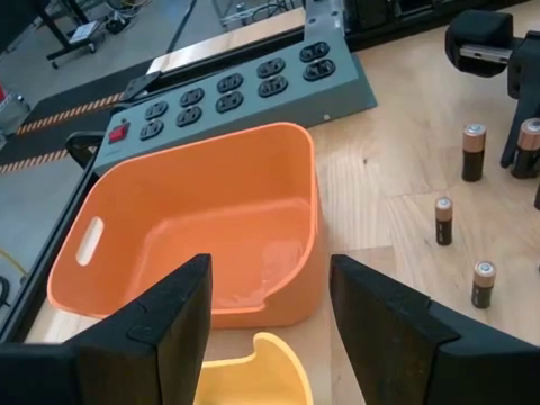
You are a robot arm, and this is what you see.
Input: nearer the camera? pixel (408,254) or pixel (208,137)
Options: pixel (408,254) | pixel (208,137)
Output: pixel (408,254)
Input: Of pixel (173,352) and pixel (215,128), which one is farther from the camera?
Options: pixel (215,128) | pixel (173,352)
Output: pixel (215,128)
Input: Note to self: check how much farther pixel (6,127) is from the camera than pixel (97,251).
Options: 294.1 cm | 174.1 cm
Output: 294.1 cm
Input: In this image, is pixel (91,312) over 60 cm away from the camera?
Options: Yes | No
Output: No
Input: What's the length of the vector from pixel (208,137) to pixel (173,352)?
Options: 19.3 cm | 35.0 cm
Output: 35.0 cm
